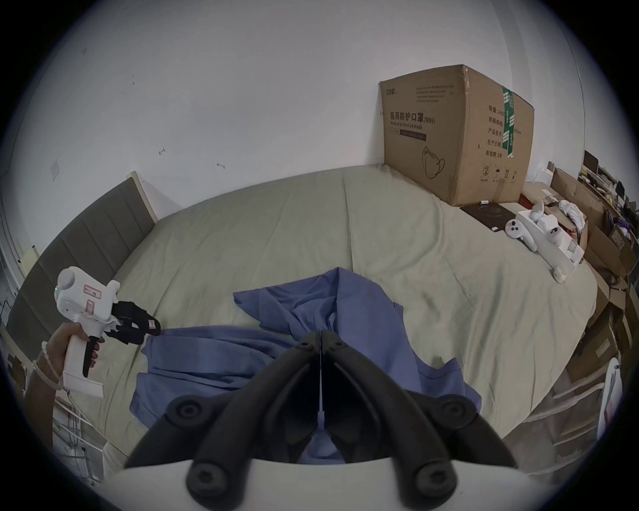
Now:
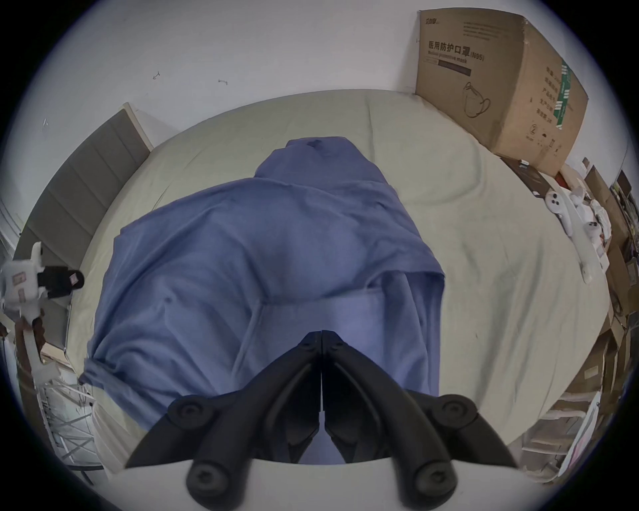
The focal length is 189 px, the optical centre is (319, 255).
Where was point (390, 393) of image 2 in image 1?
on the gripper
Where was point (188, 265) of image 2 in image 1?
[216, 331]
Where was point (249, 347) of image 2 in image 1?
hidden
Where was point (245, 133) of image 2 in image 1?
[246, 219]
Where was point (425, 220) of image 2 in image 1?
[391, 283]
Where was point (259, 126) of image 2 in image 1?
[257, 213]
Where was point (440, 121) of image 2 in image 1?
[405, 189]
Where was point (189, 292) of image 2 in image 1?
[220, 351]
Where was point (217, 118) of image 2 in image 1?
[217, 200]
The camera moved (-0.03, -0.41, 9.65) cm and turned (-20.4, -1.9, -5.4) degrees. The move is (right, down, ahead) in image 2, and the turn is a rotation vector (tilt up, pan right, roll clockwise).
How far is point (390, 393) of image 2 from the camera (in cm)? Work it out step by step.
Match in image 1: it moves with the camera, so can't triangulate
Estimated depth ~ 5.3 cm
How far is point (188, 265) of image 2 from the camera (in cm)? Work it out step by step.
Match in image 1: (216, 331)
Lens distortion: too large to triangulate
Estimated depth ~ 21.3 cm
